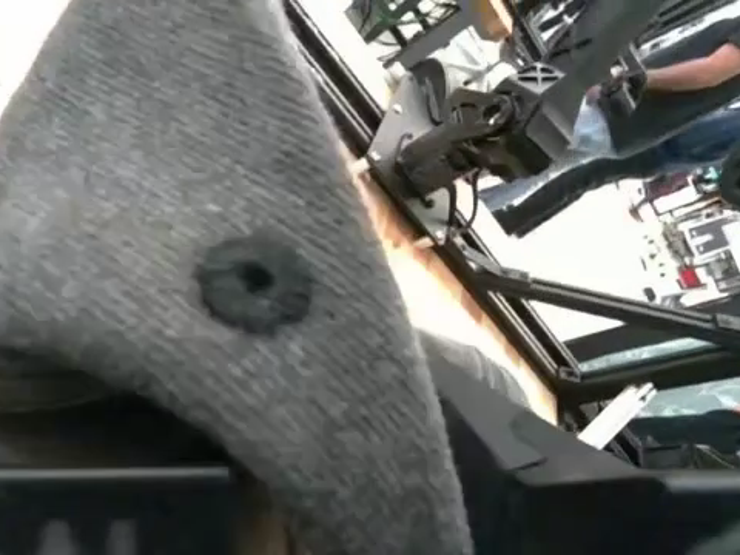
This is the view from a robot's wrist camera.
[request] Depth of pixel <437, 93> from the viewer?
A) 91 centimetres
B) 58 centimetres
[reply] B
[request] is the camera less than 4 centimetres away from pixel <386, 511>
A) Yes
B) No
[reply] B
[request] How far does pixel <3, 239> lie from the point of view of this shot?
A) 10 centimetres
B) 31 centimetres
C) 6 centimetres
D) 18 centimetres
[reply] C
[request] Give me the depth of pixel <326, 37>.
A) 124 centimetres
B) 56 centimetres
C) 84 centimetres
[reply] B
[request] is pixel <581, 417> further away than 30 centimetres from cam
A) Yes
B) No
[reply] A
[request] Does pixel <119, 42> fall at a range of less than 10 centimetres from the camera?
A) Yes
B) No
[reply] A
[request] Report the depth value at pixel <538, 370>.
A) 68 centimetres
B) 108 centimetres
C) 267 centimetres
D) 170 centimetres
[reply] A
